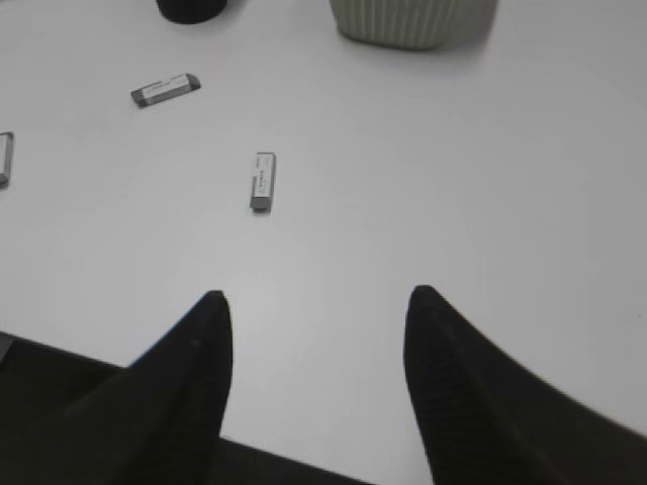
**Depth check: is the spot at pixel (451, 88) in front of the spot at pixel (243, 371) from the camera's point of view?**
nope

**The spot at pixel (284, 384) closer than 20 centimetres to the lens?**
nope

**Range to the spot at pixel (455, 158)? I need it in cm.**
about 43 centimetres

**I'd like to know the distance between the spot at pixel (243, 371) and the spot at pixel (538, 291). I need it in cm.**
about 22 centimetres

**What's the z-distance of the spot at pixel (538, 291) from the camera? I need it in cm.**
about 37 centimetres

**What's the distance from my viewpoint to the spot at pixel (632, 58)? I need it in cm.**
about 49 centimetres

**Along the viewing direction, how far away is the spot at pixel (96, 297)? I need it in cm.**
about 37 centimetres

